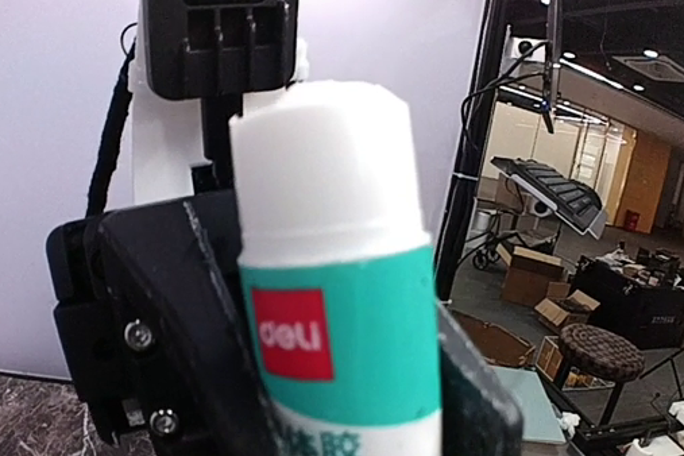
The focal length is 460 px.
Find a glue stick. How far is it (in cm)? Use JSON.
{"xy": [336, 247], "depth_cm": 4.4}
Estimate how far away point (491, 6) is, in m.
0.583
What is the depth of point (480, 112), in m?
0.632
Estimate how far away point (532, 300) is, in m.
3.471
